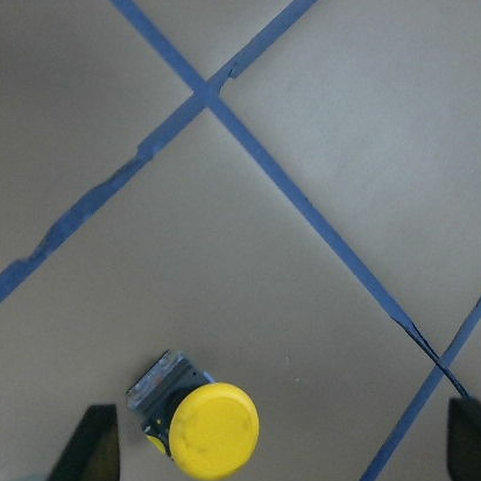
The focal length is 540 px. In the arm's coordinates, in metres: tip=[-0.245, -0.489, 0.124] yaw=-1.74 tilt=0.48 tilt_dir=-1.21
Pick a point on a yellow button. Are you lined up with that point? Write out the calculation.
Yellow button: pixel (214, 429)
Spot straight below the gripper: (161, 362)
Gap right in the image ≈ 0.004 m
Gap up in the image ≈ -0.020 m
Image right, in the arm's axes = (cos(yaw), sin(yaw)) = (cos(-1.74), sin(-1.74)) = (-0.168, -0.986)
Image up, in the arm's axes = (-sin(yaw), cos(yaw)) = (0.986, -0.168)
Move = gap right · image right + gap up · image up = 0.004 · (-0.168, -0.986) + (-0.020) · (0.986, -0.168) = (-0.020, -0.001) m
Goal = tip + move = (-0.245, -0.489) + (-0.020, -0.001) = (-0.265, -0.490) m
Distance to move = √((-0.020)² + (-0.001)²) = 0.02002 m
Lined up (within 0.02 m)? 0.02002 ≥ 0.02, so no
